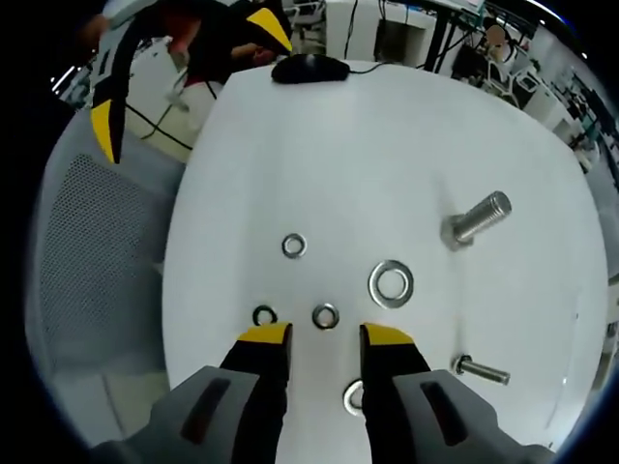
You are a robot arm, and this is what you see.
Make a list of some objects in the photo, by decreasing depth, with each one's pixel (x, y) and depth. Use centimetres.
black computer mouse: [296, 69]; 20.6 cm
metal washer: [288, 239]; 15.3 cm
metal washer: [386, 265]; 14.3 cm
metal bolt: [457, 231]; 13.2 cm
metal washer: [356, 385]; 11.5 cm

